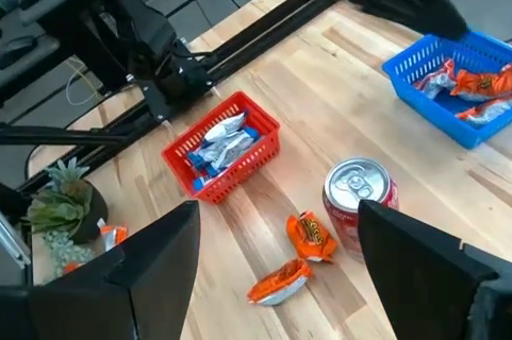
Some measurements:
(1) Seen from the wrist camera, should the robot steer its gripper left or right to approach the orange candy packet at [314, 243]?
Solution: Right
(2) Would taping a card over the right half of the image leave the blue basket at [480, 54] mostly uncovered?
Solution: No
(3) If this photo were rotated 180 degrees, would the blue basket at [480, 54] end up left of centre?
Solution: Yes
